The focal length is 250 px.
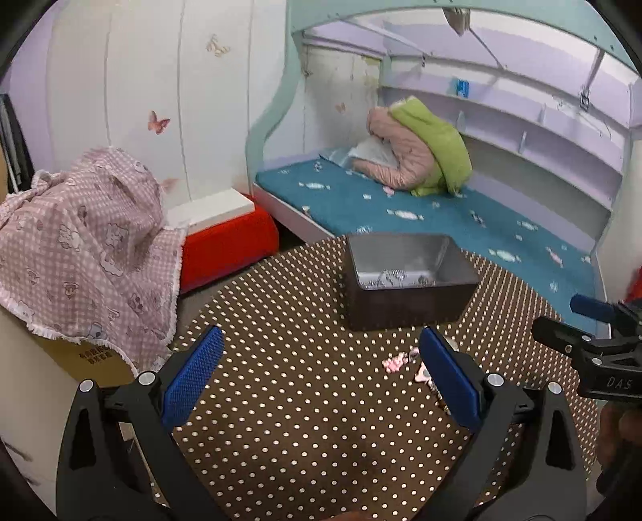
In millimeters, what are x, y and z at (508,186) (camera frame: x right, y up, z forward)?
(1243, 475, 1228)

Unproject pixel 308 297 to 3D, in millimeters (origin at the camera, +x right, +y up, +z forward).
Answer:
(-16, -48, 300)

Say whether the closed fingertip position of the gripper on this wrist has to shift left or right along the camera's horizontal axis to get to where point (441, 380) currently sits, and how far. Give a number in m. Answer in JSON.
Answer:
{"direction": "right", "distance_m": 0.049}

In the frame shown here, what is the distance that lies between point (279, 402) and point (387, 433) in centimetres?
10.1

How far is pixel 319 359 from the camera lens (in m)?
0.231

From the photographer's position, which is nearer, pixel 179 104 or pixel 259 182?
pixel 179 104

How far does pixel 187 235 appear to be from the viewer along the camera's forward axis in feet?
3.402

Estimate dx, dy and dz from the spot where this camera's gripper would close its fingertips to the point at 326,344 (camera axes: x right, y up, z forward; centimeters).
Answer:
(0.6, -5.6, 11.7)

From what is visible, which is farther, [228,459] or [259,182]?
[259,182]

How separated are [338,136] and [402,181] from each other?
72.2 cm

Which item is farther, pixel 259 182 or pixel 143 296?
pixel 259 182

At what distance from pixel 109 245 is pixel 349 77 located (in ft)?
5.821

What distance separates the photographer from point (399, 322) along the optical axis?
256 mm

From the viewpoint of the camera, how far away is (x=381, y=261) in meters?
0.321

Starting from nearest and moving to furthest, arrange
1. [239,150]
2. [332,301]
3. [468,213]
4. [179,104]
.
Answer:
1. [332,301]
2. [179,104]
3. [468,213]
4. [239,150]

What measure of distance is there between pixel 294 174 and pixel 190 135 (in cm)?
66.2

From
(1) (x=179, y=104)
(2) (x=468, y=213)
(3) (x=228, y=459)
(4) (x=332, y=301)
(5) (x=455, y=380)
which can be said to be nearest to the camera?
(5) (x=455, y=380)

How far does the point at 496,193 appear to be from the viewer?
132.5 centimetres

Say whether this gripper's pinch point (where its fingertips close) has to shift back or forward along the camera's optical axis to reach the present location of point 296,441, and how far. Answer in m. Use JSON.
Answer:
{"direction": "forward", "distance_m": 0.033}

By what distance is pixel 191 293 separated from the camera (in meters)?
1.192

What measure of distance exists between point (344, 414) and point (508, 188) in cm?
171.8

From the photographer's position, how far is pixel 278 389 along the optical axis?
20.3cm

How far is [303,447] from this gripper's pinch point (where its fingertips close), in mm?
127

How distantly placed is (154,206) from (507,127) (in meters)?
1.981

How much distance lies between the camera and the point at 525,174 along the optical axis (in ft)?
3.596

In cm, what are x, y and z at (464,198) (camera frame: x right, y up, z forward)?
(88.9, 37.2, 131.7)

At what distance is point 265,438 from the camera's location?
6.39 inches
